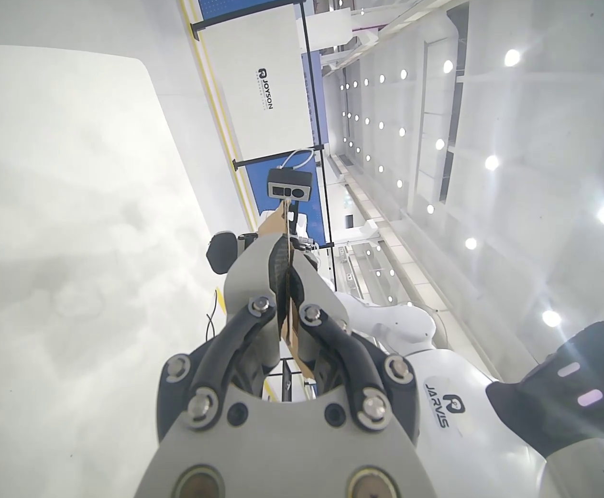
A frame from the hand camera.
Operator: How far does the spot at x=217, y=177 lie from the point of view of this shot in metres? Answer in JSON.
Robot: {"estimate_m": 2.44}
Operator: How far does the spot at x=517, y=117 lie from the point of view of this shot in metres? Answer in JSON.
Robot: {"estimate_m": 3.09}
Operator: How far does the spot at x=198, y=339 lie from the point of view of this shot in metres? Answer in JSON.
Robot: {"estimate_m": 0.56}
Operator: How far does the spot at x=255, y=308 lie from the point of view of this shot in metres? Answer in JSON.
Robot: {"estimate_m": 0.09}
